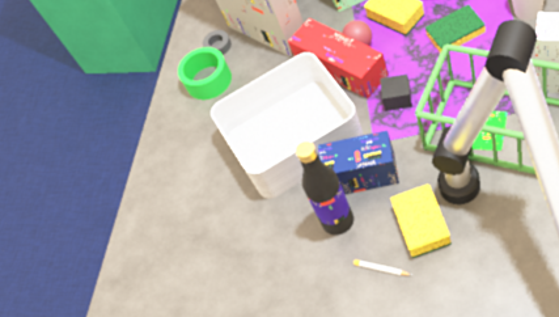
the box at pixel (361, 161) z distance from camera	5 ft
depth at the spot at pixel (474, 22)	5 ft
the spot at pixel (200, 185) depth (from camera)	5 ft
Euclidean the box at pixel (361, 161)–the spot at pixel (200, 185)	1 ft
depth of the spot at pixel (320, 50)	5 ft
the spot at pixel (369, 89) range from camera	5 ft
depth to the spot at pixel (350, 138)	5 ft
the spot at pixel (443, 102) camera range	5 ft
